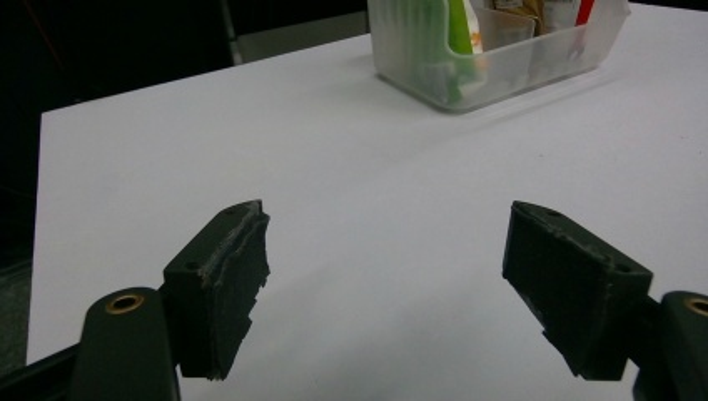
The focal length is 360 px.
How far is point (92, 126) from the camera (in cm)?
32.6
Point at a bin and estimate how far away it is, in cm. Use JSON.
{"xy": [503, 71], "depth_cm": 29.6}
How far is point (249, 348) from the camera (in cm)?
15.6
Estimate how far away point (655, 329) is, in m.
0.065
